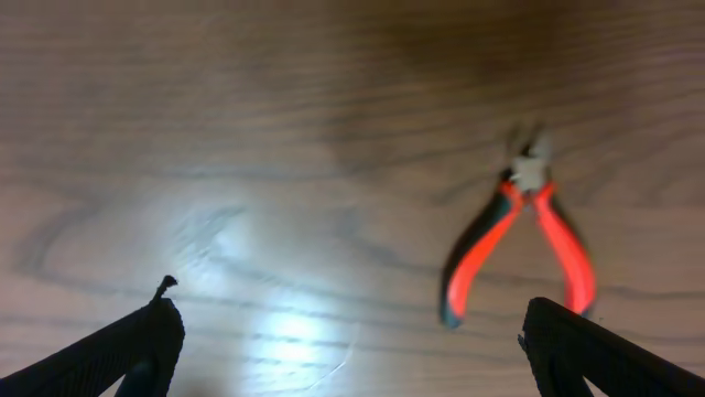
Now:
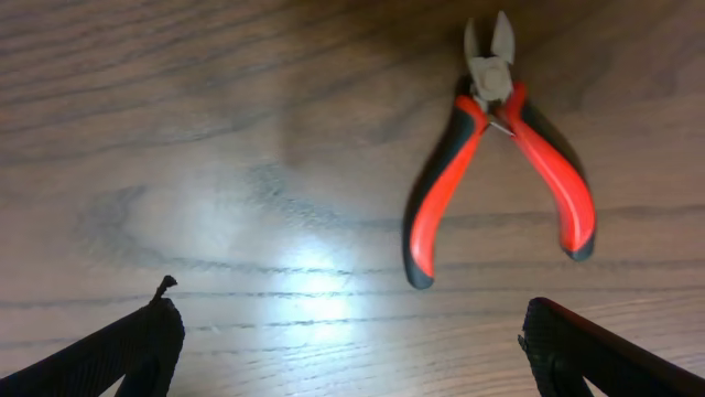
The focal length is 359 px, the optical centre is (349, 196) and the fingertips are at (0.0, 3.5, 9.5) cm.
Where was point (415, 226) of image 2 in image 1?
[454, 275]
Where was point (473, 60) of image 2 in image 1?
[516, 158]
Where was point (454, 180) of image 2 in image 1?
[491, 243]
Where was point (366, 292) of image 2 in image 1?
[398, 324]
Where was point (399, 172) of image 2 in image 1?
[446, 231]
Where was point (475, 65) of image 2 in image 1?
[517, 162]
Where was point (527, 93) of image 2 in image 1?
[554, 188]
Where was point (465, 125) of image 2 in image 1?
[503, 204]
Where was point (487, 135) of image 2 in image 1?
[520, 214]
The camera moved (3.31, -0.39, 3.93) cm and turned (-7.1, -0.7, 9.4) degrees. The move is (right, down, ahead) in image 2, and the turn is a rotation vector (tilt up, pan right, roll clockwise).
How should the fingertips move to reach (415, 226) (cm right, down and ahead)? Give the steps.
Same point in image 1: (454, 275)
Lens distortion: small
Without the rotation = (454, 275) rotated by (7.1, 0.7, -9.4) degrees = (465, 212)
Parallax in x = 465 - 415 = 50 px
Pixels from centre = 465 - 349 = 116 px
Depth = (focal length * move right - pixels from centre * move ahead) / parallax = (359 * 3.31 - 116 * 3.93) / 50 = (1188.29 - 455.88) / 50 = 732.41 / 50 = 14.6 cm
Right of the camera = (x - centre x) * depth / focal length = (415 - 349) * 14.6 / 359 = 2.7 cm
Down from the camera = (y - centre y) * depth / focal length = (226 - 196) * 14.6 / 359 = 1.2 cm
Offset = (right, down, depth) - fingertips = (2.7, 1.2, 14.6) - (0.0, 3.5, 9.5) = (2.7, -2.3, 5.1) cm
Between the fingers? no
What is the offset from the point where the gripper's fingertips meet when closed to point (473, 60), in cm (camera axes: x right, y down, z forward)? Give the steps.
Same point in image 1: (516, 158)
Lens distortion: small
Without the rotation = (516, 158) rotated by (7.1, 0.7, -9.4) degrees = (513, 84)
Parallax in x = 513 - 473 = 40 px
Pixels from centre = 513 - 349 = 164 px
Depth = (focal length * move right - pixels from centre * move ahead) / parallax = (359 * 3.31 - 164 * 3.93) / 40 = (1188.29 - 644.52) / 40 = 543.77 / 40 = 13.6 cm
Right of the camera = (x - centre x) * depth / focal length = (473 - 349) * 13.6 / 359 = 4.7 cm
Down from the camera = (y - centre y) * depth / focal length = (60 - 196) * 13.6 / 359 = -5.2 cm
Offset = (right, down, depth) - fingertips = (4.7, -5.2, 13.6) - (0.0, 3.5, 9.5) = (4.7, -8.7, 4.1) cm
Between the fingers? no
